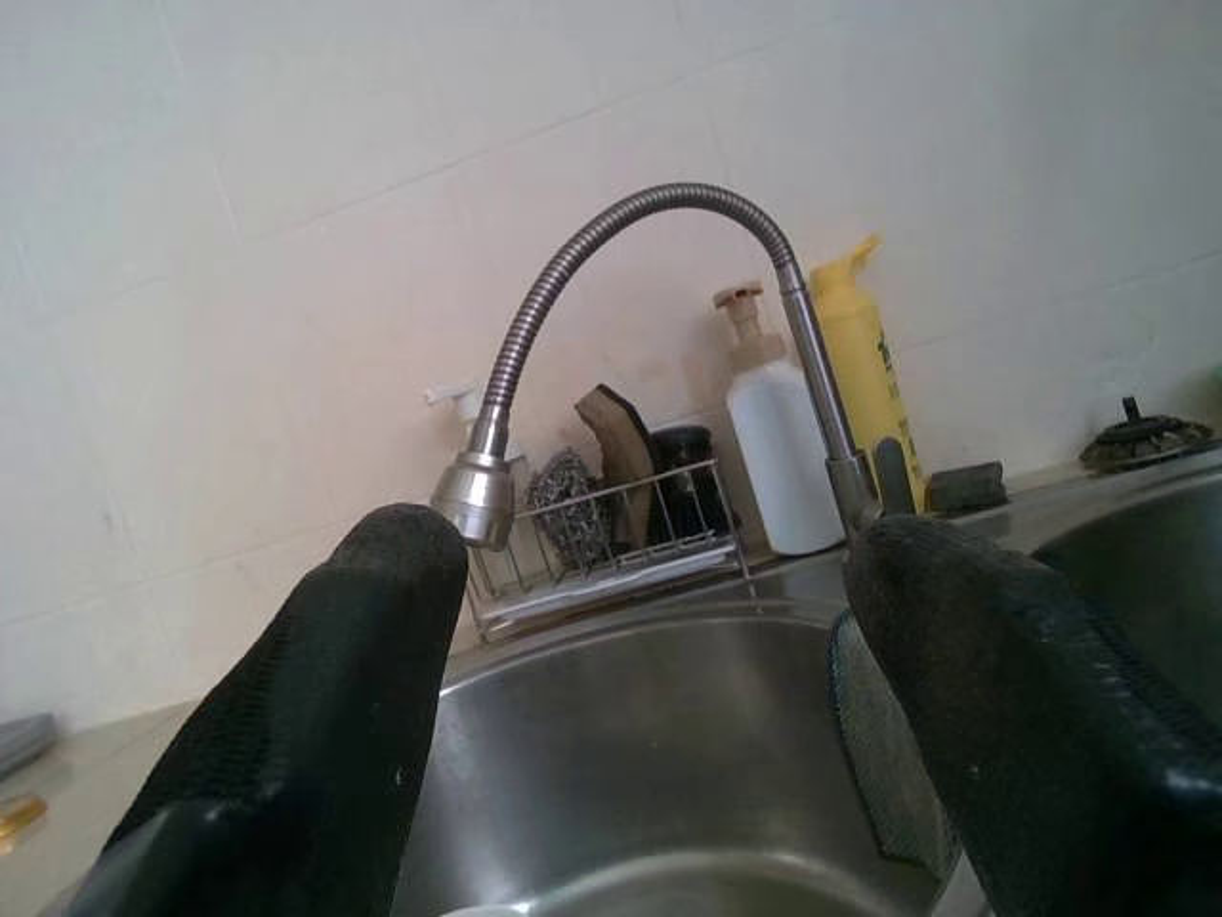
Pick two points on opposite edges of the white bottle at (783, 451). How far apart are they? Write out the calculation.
Physical span ≈ 18.7 cm
Edges: (735, 286), (812, 550)
Apparent span = √((812 − 735)² + (550 − 286)²) = 275 px
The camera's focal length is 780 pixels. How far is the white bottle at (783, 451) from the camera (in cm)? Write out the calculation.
Distance from the camera = focal length × physical span / apparent span = 780 × 18.7 / 275 = 53.0 cm
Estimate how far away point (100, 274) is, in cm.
63.8
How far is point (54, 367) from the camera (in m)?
0.65
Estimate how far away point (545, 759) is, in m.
0.51
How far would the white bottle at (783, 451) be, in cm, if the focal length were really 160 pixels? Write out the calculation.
Distance from the camera = focal length × physical span / apparent span = 160 × 18.7 / 275 = 10.9 cm
